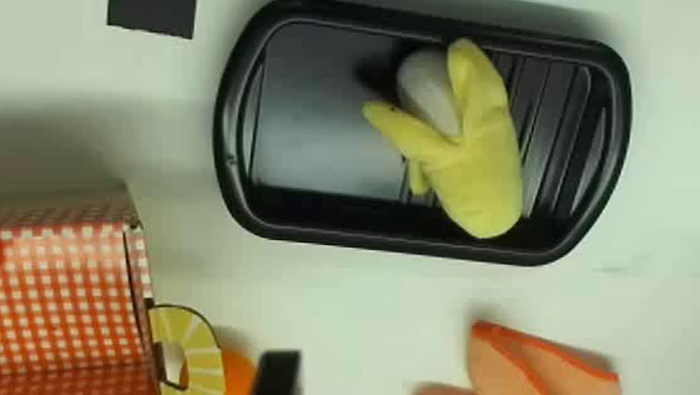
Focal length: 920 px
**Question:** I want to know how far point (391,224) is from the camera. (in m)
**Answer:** 0.601 metres.

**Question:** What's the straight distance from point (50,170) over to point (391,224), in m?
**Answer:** 0.218 metres.

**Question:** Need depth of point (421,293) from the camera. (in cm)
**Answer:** 64.4 centimetres.

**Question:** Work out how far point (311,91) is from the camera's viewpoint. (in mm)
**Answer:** 569 millimetres.

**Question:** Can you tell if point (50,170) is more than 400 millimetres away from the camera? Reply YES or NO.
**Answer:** YES.

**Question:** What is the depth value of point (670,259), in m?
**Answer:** 0.648 metres.

